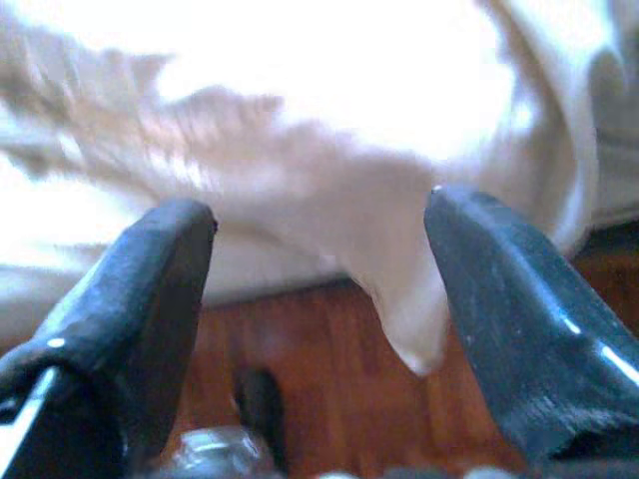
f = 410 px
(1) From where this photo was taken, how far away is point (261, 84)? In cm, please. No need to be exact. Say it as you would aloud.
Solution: seventeen centimetres
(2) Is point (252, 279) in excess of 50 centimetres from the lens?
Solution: nope
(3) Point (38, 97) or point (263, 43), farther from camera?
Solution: point (38, 97)
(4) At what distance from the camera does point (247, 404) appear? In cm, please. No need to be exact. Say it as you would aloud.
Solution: sixty-eight centimetres
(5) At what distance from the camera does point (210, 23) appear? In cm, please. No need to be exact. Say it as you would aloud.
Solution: seventeen centimetres
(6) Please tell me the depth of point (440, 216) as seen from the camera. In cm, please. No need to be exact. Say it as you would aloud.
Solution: nine centimetres
